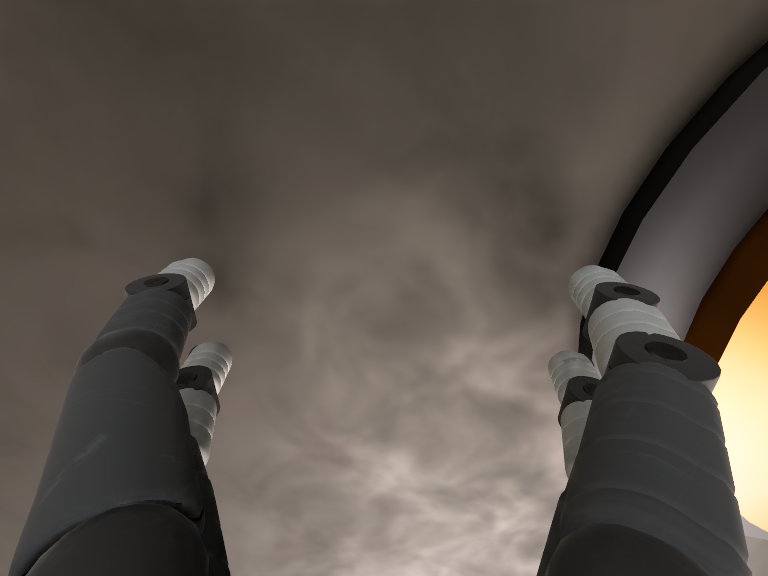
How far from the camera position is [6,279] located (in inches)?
6.15

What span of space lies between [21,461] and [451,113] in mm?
309

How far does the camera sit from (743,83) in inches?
4.25

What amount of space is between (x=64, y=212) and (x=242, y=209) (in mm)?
76

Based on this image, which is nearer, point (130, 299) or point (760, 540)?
point (130, 299)

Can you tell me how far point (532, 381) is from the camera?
17.0 centimetres

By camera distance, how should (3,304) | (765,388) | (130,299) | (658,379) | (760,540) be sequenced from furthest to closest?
(760,540)
(3,304)
(765,388)
(130,299)
(658,379)

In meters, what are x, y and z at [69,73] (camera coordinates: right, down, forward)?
(-0.112, -0.076, 0.121)

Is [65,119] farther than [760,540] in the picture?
No

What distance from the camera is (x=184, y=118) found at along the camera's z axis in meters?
0.13

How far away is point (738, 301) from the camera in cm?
11.5

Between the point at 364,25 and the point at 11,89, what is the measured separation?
0.427 feet

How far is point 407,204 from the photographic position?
0.446 feet

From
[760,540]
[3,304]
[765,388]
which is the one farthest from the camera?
[760,540]

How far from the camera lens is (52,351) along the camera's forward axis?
0.17 m

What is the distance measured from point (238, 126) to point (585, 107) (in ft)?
0.41

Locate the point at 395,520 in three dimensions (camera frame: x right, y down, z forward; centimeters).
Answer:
(0.7, 14.9, 21.9)

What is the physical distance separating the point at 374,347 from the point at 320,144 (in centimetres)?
9.2

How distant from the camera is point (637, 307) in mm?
90

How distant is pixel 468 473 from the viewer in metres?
0.20

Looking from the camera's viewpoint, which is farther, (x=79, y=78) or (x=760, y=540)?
(x=760, y=540)

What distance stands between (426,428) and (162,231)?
15.9 cm

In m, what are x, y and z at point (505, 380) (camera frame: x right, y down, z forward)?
(0.061, 0.046, 0.170)
